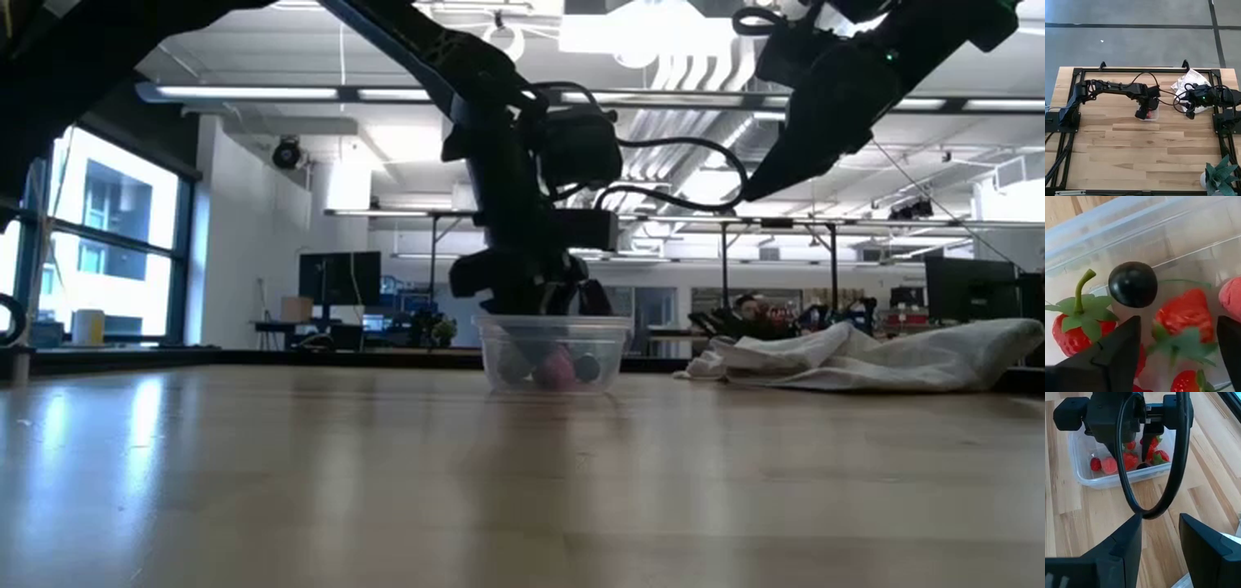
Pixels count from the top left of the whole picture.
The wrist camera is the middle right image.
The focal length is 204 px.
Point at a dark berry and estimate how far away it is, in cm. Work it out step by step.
Location: (1133, 284)
Edge pixels: (1108, 284), (1157, 284)
Span in pixels = 1157 - 1108 = 49 px
Physical span: about 2.4 cm
Distance = focal length * physical span / span in pixels = 204 * 2.4 / 49 = 10.0 cm
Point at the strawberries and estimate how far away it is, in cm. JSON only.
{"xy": [1183, 315], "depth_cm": 9.9}
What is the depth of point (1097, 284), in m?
0.127
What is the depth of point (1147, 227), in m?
0.120
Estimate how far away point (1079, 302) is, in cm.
9.9
